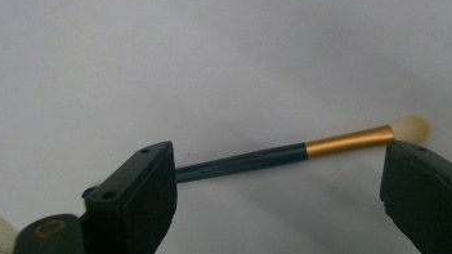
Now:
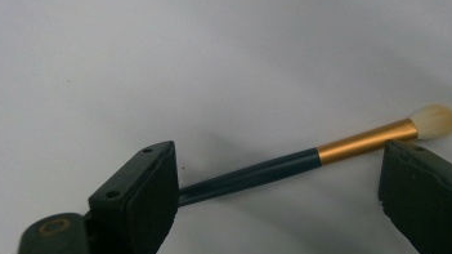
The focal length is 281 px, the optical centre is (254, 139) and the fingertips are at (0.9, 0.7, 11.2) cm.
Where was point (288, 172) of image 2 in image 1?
[279, 161]
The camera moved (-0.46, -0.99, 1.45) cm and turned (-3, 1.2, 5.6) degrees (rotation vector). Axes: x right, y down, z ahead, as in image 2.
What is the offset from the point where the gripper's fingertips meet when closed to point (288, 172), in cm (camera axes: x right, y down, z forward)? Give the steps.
Match in image 1: (279, 161)
Lens distortion: small
Without the rotation = (279, 161) rotated by (3, -1.2, -5.6) degrees = (274, 144)
Disparity in y = 144 - 172 = -28 px
Pixels from centre = 144 - 139 = 5 px
Depth = (focal length * move down - pixels from centre * move ahead) / disparity = (281 * (-0.99) - 5 * 1.45) / (-28) = (-278.19 - 7.25) / (-28) = -285.44 / (-28) = 10.2 cm
Right of the camera = (x - centre x) * depth / focal length = (288 - 254) * 10.2 / 281 = 1.2 cm
Down from the camera = (y - centre y) * depth / focal length = (172 - 139) * 10.2 / 281 = 1.2 cm
Offset = (right, down, depth) - fingertips = (1.2, 1.2, 10.2) - (0.9, 0.7, 11.2) = (0.3, 0.5, -1.0) cm
Between the fingers? yes
